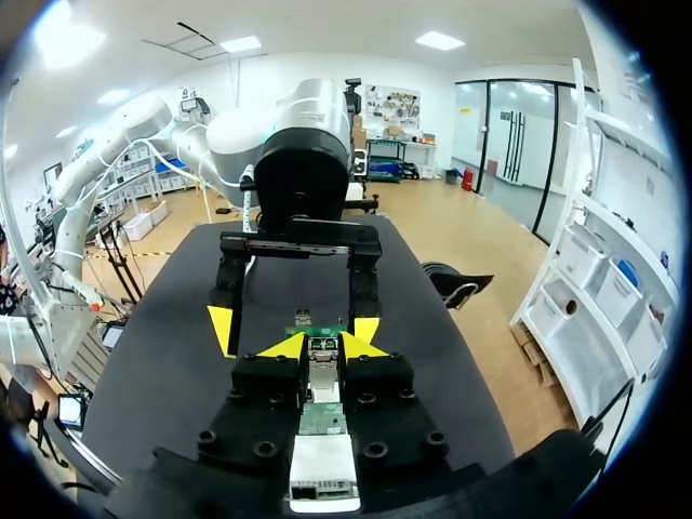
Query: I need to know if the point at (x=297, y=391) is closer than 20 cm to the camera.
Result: Yep
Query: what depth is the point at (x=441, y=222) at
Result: 251.7 cm
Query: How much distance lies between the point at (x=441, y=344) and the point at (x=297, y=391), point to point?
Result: 33.8 cm
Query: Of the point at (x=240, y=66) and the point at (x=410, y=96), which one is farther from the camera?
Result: The point at (x=410, y=96)
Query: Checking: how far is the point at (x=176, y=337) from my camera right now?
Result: 33.2 cm
